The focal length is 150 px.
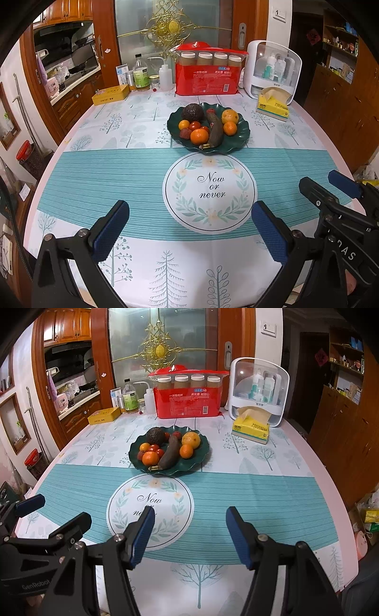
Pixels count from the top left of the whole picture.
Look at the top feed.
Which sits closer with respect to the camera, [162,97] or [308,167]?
[308,167]

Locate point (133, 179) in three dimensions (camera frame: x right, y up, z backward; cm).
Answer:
(-12.4, -4.3, -30.9)

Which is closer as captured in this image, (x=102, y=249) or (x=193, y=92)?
(x=102, y=249)

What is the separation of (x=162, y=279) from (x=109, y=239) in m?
0.178

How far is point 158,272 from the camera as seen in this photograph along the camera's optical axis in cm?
18.6

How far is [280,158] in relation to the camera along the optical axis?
0.349 m

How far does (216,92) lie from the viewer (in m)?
0.584

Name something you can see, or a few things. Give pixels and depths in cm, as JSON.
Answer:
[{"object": "dark green wavy plate", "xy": [241, 140], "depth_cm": 37.0}, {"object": "avocado", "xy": [192, 112], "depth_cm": 39.1}, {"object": "yellow tissue pack", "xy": [273, 105], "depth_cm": 45.4}, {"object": "white storage box", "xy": [272, 71], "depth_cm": 51.0}, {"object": "yellow tin", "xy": [110, 94], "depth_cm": 56.2}, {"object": "dark overripe banana", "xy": [215, 131], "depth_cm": 36.5}]

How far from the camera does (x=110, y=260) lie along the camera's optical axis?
0.621ft

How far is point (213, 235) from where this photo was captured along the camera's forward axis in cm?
23.1

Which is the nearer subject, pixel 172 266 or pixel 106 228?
pixel 106 228

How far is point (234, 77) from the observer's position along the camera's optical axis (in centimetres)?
52.7

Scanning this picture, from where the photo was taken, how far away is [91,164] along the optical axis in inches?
13.29

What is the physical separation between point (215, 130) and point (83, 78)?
1.772m

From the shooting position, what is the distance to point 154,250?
21.3cm

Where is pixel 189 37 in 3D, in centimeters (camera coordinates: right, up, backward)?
(0.3, 61.8, -53.4)

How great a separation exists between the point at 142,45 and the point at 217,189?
30.16 inches

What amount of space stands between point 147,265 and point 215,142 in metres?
0.307
